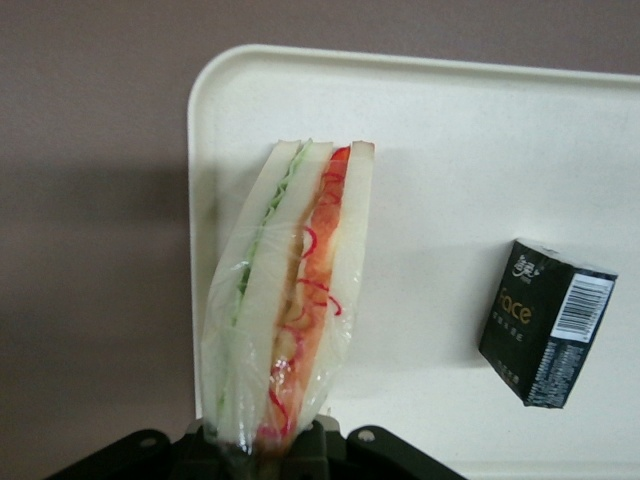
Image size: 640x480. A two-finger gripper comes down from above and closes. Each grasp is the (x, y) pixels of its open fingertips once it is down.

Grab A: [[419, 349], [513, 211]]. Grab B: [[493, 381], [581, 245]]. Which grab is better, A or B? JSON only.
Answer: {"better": "B", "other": "misses"}

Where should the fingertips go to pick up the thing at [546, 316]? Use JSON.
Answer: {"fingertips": [[500, 382], [554, 237]]}

